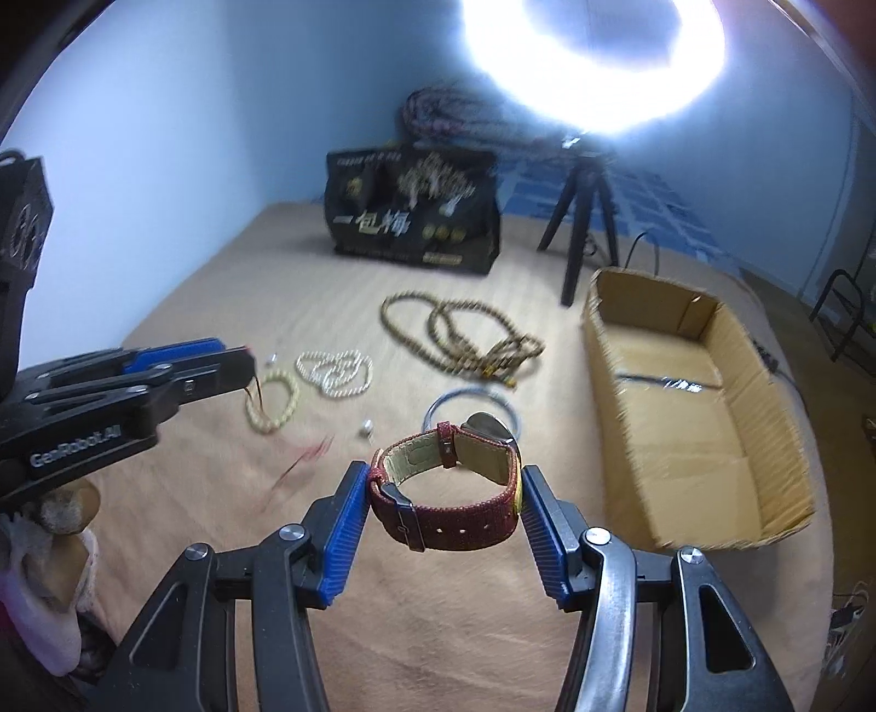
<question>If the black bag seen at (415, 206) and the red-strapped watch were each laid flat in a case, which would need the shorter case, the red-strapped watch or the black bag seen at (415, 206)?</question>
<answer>the red-strapped watch</answer>
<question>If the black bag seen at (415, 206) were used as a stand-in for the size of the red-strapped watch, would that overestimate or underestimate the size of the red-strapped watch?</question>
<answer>overestimate</answer>
